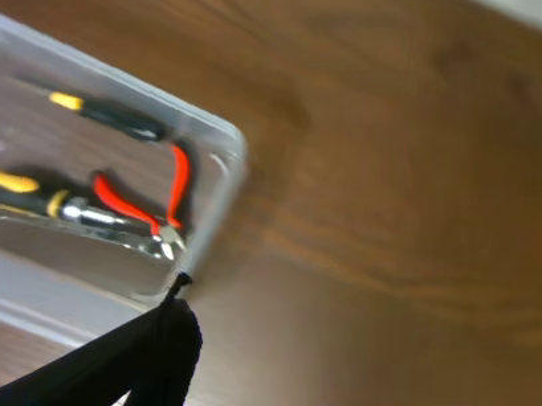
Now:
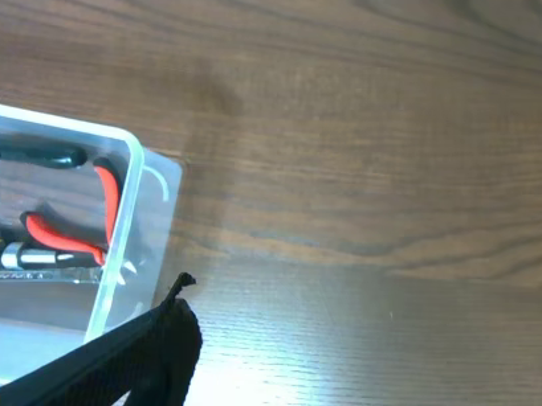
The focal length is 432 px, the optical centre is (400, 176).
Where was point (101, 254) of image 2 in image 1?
[157, 226]
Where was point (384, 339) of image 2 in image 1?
[391, 363]
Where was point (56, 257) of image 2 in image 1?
[114, 219]
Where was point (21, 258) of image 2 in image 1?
[83, 213]
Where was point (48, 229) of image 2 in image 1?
[112, 191]
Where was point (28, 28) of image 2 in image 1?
[140, 8]
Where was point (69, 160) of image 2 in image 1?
[151, 134]
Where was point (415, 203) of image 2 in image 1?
[444, 247]
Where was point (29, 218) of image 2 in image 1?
[98, 178]
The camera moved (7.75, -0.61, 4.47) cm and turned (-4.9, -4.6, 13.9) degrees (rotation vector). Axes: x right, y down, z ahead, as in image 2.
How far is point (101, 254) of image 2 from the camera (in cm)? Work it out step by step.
Match in image 1: (157, 226)
Lens distortion: small
Without the rotation = (157, 226) rotated by (4.9, 4.6, -13.9) degrees = (216, 238)
Disparity in x = 216 - 101 = 115 px
Pixels from centre = 216 - 400 = -184 px
Depth = (focal length · move right - pixels from centre · move ahead) / disparity = (432 · 7.75 - (-184) · 4.47) / 115 = (3348 - (-822.48)) / 115 = 4170.48 / 115 = 36.3 cm
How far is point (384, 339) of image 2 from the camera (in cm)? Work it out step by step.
Match in image 1: (391, 363)
Lens distortion: small
Without the rotation = (391, 363) rotated by (4.9, 4.6, -13.9) degrees = (465, 314)
Disparity in x = 465 - 384 = 81 px
Pixels from centre = 465 - 400 = 65 px
Depth = (focal length · move right - pixels from centre · move ahead) / disparity = (432 · 7.75 - 65 · 4.47) / 81 = (3348 - 290.55) / 81 = 3057.45 / 81 = 37.7 cm
